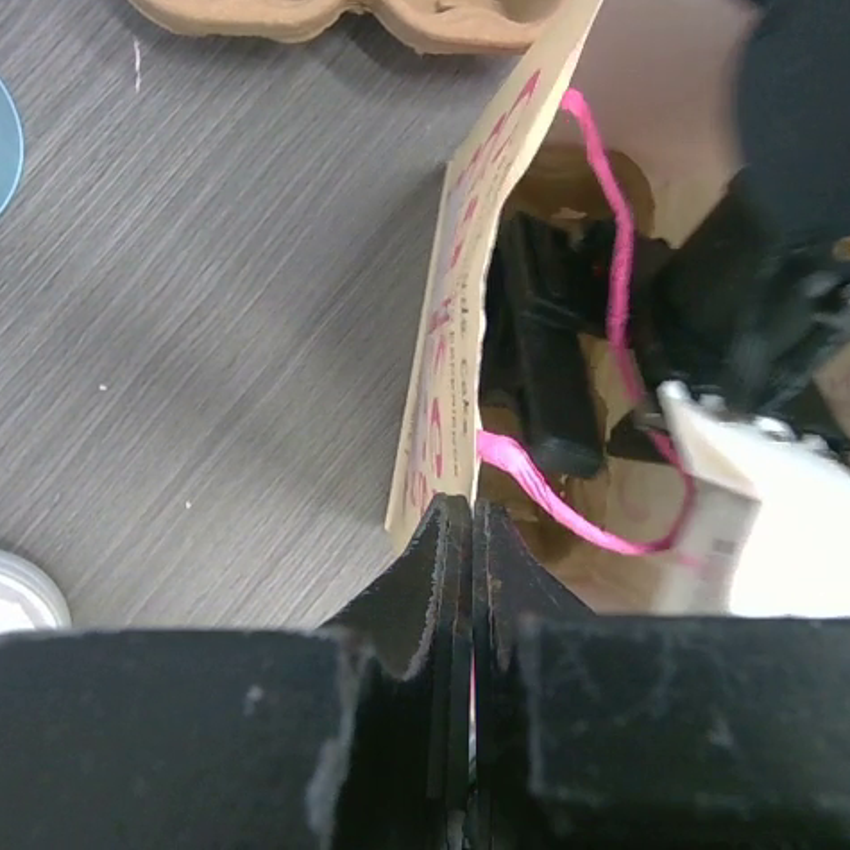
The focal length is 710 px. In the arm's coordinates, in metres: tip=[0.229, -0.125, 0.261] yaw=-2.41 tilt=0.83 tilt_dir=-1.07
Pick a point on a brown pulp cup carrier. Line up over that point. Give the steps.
Brown pulp cup carrier: at (437, 22)
Going straight down, the gripper lands at: (361, 423)
Gap right in the picture ≈ 0.031 m
Gap up in the picture ≈ 0.194 m
Picture right, in the arm's axes = (cos(yaw), sin(yaw)) = (cos(-2.41), sin(-2.41)) = (-0.744, -0.668)
Picture up, in the arm's axes = (-sin(yaw), cos(yaw)) = (0.668, -0.744)
Move = gap right · picture right + gap up · picture up = 0.031 · (-0.744, -0.668) + 0.194 · (0.668, -0.744) = (0.107, -0.165) m
Target = tip + move = (0.229, -0.125) + (0.107, -0.165) = (0.336, -0.290) m
Distance to move = √(0.107² + (-0.165)²) = 0.197 m
Lined up already (within 0.02 m)? 0.197 ≥ 0.02, so no
